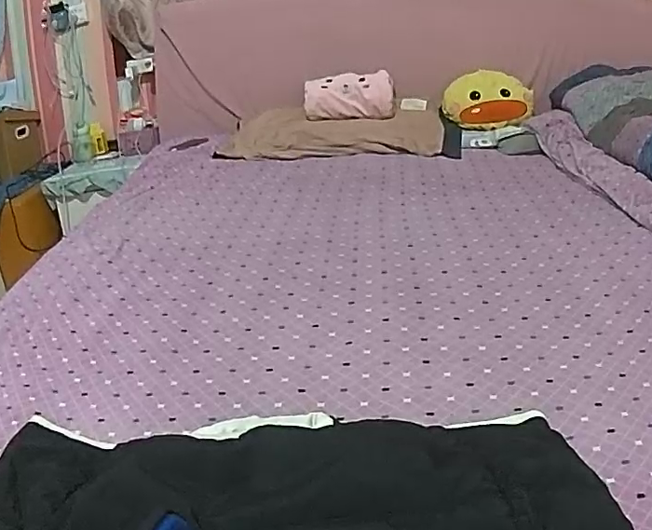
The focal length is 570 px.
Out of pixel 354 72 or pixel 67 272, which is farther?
pixel 354 72

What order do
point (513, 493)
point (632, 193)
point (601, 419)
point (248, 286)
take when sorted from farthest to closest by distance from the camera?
point (632, 193), point (248, 286), point (601, 419), point (513, 493)

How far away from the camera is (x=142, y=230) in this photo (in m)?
1.224

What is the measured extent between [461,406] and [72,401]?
0.478 meters

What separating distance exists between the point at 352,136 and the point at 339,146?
7.2cm

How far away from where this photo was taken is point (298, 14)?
75.17 inches

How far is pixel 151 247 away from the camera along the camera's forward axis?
3.691 feet

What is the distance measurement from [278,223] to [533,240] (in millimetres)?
518

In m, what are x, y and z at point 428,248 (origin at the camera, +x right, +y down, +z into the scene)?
(0.185, -0.031, 1.030)

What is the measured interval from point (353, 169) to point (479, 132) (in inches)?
19.43

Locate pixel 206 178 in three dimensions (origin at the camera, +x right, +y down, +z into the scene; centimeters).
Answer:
(-33.4, -24.2, 156.5)

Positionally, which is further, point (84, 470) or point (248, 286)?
point (248, 286)

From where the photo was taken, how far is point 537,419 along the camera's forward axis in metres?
0.452

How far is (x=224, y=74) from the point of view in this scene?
197.9 centimetres

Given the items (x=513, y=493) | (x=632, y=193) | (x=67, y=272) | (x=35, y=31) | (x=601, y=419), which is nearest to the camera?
(x=513, y=493)

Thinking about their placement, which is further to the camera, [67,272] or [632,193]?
[632,193]

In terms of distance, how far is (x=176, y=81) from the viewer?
2.016 meters

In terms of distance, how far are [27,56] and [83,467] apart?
2.297 metres

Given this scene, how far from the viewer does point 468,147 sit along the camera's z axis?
5.698 ft

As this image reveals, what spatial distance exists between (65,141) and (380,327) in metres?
2.002

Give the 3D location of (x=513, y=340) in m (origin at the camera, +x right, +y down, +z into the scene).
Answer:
(0.250, 0.099, 0.736)

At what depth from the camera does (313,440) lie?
42.5cm

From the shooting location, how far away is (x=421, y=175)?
1464 mm
